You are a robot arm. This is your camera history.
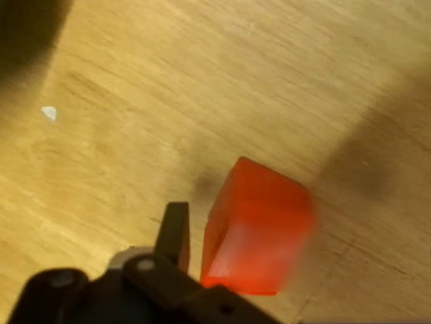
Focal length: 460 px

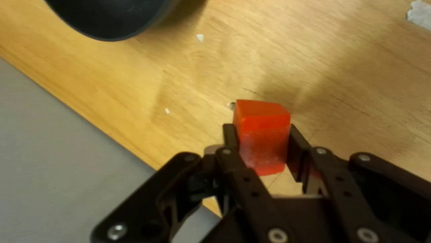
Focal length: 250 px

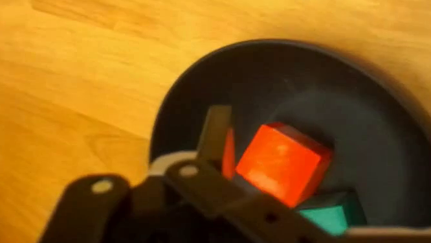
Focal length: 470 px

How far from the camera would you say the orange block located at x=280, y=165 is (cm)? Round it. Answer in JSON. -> {"estimate_cm": 27}
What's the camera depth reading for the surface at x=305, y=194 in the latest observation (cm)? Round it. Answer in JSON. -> {"estimate_cm": 28}
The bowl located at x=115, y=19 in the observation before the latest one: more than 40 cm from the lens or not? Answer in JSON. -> {"estimate": false}
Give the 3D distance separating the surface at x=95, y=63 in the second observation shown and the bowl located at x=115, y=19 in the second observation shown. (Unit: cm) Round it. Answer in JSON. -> {"estimate_cm": 10}
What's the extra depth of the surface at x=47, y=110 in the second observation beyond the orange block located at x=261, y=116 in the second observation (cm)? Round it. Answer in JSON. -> {"estimate_cm": 20}
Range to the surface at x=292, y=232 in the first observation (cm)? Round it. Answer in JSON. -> {"estimate_cm": 16}
